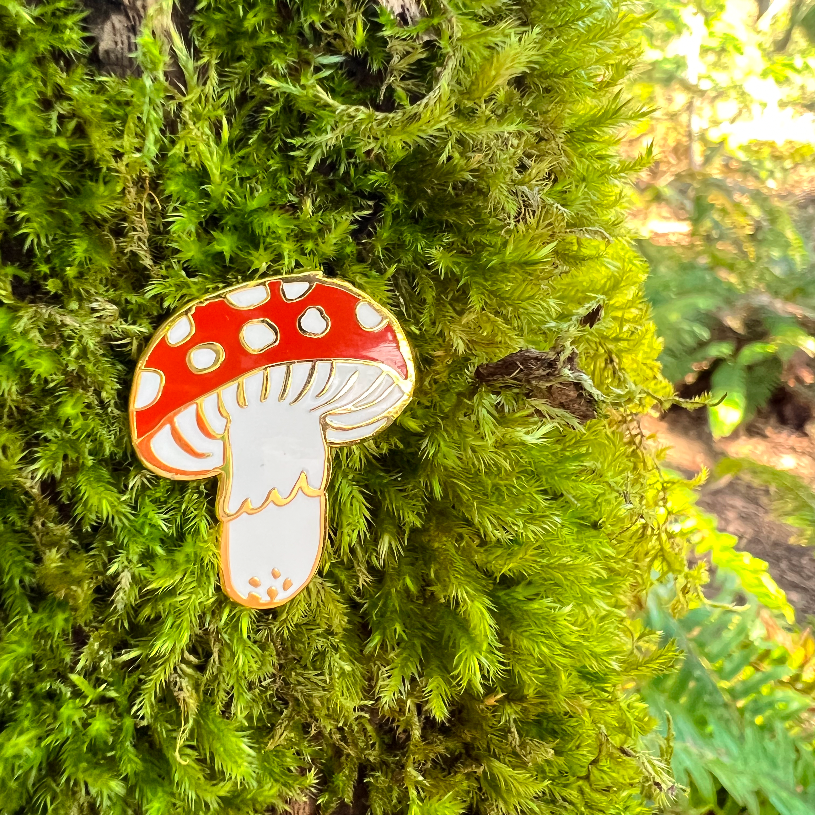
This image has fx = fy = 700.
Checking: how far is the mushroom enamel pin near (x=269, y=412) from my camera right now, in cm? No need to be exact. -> 7 cm
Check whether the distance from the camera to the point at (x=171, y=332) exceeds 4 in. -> no
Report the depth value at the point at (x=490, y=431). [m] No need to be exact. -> 0.07 m
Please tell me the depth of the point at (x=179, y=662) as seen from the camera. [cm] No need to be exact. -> 6 cm
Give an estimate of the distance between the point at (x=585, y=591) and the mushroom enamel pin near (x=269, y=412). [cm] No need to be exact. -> 4 cm
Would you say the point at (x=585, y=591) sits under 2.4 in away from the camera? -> no
